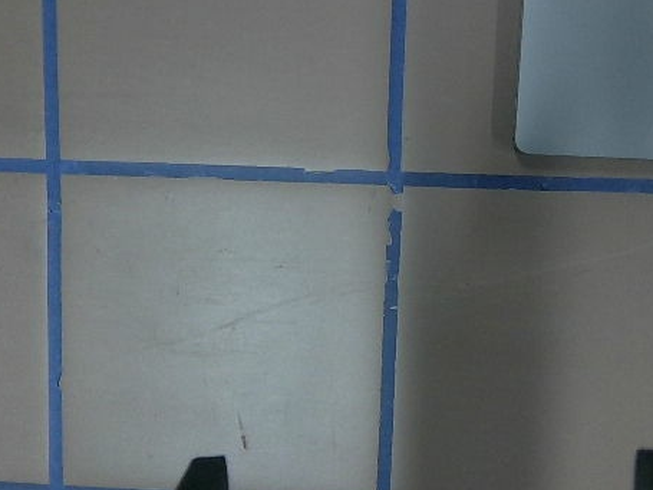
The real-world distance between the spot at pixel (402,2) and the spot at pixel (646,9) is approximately 16.1 cm.
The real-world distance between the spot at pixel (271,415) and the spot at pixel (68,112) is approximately 25.9 cm.
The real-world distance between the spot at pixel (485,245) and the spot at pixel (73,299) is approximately 29.7 cm.
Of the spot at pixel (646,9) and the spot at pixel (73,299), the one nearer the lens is the spot at pixel (646,9).
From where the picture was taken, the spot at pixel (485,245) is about 45.9 cm away.
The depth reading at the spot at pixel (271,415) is 49.2 cm.
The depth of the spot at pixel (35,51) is 47.2 cm.
